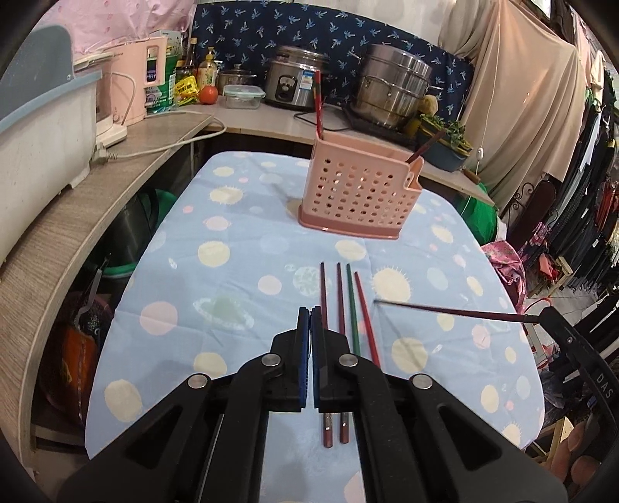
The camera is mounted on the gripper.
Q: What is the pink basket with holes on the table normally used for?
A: It is normally used for holding or storing small items, such as utensils.
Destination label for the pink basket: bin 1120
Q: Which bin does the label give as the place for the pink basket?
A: The label says the pink basket should go to bin 1120.
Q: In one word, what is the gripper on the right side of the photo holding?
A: Chopstick
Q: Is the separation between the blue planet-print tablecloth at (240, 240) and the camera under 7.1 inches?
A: Nope.
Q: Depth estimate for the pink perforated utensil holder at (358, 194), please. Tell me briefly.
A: Somewhere near 13.4 inches.
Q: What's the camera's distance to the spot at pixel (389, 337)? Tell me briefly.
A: The spot at pixel (389, 337) sits about 10.7 inches away.
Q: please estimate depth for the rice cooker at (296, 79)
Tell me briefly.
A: It's 27.6 inches away.
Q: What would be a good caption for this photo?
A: A gripper reaches over a table with a patterned blue cloth, where chopsticks lie in front of a pink perforated basket.
